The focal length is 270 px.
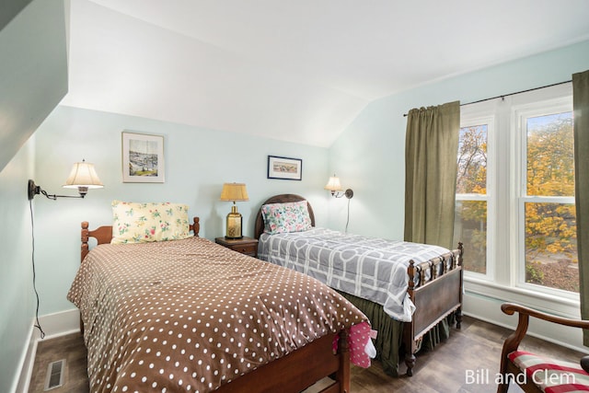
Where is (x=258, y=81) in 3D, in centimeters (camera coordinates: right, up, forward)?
(-42, 132, 313)

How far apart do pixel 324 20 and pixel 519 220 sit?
2665 millimetres

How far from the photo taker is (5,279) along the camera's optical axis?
1.43 m

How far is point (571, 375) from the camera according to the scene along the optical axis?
4.07ft

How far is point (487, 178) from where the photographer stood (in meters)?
2.99

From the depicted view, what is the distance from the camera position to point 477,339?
2.46 meters

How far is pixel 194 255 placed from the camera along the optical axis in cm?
209

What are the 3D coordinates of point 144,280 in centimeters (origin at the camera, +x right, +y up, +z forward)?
(-80, -45, 146)

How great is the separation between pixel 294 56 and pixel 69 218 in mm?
2614

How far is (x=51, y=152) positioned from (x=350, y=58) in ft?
9.49

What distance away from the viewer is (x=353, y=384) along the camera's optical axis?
188 centimetres

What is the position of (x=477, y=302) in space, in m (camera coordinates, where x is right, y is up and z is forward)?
(1.95, -1.13, 2.91)

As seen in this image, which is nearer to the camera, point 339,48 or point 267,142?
point 339,48

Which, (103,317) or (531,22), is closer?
(103,317)

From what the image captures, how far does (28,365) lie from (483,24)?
4.21 m

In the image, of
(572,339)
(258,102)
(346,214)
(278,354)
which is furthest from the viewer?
(346,214)

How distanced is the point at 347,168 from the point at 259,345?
3.48 m

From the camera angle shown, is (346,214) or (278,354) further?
(346,214)

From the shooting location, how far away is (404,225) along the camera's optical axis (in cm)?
349

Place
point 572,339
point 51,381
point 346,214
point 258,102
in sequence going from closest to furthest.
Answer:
point 51,381 < point 572,339 < point 258,102 < point 346,214

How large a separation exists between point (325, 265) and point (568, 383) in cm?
170

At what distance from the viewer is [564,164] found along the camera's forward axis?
8.34ft

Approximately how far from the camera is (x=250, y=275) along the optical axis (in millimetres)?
1625
